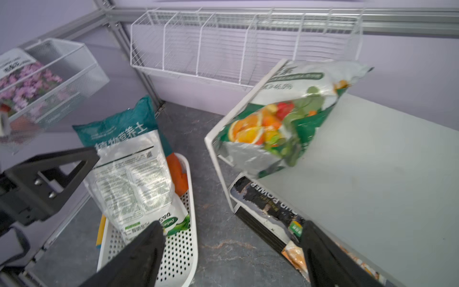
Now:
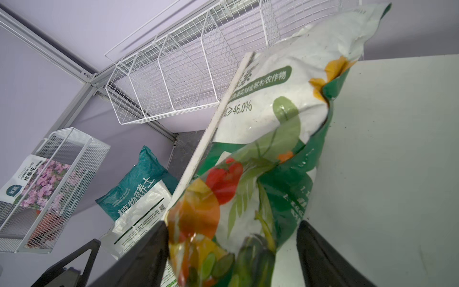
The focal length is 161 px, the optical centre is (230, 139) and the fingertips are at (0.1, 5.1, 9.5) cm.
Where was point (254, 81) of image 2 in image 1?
[296, 74]
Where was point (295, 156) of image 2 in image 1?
[316, 115]
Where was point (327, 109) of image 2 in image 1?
[336, 99]
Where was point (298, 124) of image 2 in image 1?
[323, 100]
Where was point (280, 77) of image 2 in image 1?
[316, 76]
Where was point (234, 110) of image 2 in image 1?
[275, 86]
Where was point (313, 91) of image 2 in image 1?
[332, 88]
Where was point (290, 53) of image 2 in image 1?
[323, 67]
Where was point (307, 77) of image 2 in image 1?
[331, 82]
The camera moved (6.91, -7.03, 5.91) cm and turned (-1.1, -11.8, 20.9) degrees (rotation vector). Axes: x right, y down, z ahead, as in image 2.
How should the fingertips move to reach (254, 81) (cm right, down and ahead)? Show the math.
In image 1: (296, 74)
Lens distortion: small
With the camera's turn undone = (296, 74) rotated by (1.1, 11.8, -20.9) degrees = (306, 36)
Parallax in x = 306 − 254 = 52 px
Pixels from centre = 306 − 230 = 76 px
Depth = (focal length × move right − pixels from centre × move ahead) ÷ parallax = (161 × 6.91 − 76 × 5.91) ÷ 52 = (1112.51 − 449.16) ÷ 52 = 663.35 ÷ 52 = 12.8 cm
Right of the camera ≈ 1.9 cm
Down from the camera ≈ -4.3 cm
From the fingertips = (right, down, depth) − fingertips = (1.9, -4.3, 12.8) − (0.1, 5.1, 9.5) = (1.8, -9.4, 3.3) cm
Between the fingers? no
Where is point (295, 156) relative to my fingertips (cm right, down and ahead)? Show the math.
In image 1: (316, 115)
Lens distortion: small
With the camera's turn undone = (316, 115) rotated by (1.1, 11.8, -20.9) degrees = (346, 68)
Parallax in y = 68 − 156 = -88 px
Pixels from centre = 68 − 139 = -71 px
Depth = (focal length × move down − pixels from centre × move ahead) ÷ parallax = (161 × (-7.03) − (-71) × 5.91) ÷ (-88) = (-1131.83 − (-419.61)) ÷ (-88) = -712.22 ÷ (-88) = 8.1 cm
Right of the camera = (x − centre x) × depth ÷ focal length = (295 − 230) × 8.1 ÷ 161 = 3.3 cm
Down from the camera = (y − centre y) × depth ÷ focal length = (156 − 139) × 8.1 ÷ 161 = 0.9 cm
From the fingertips = (right, down, depth) − fingertips = (3.3, 0.9, 8.1) − (0.1, 5.1, 9.5) = (3.2, -4.2, -1.4) cm
Between the fingers? no
